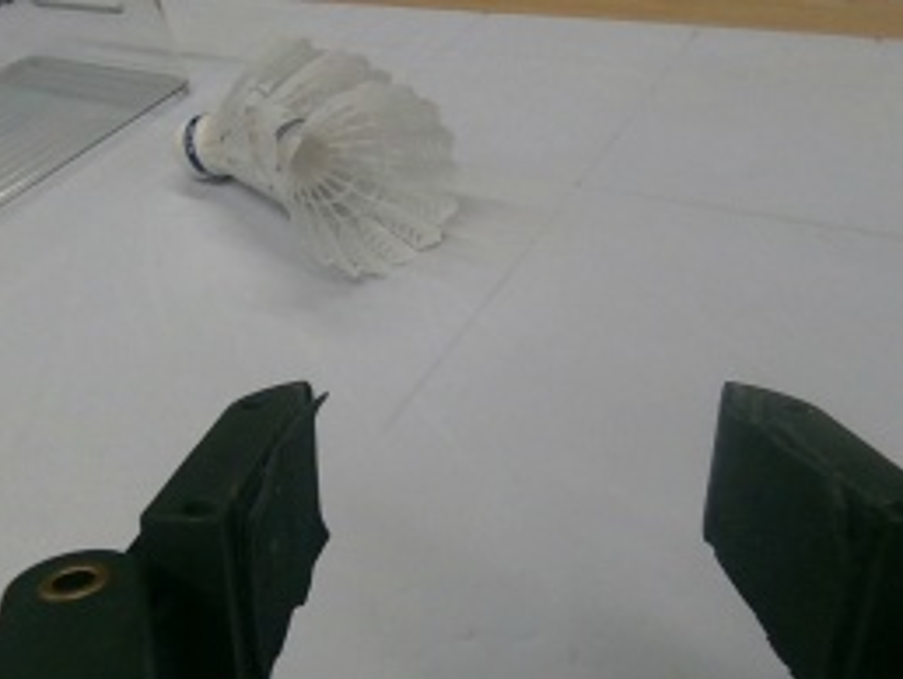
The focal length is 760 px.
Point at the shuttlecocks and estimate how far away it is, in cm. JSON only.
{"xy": [327, 148], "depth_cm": 26.1}
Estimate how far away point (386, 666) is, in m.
0.167
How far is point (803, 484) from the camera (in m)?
0.082
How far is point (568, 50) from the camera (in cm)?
37.4
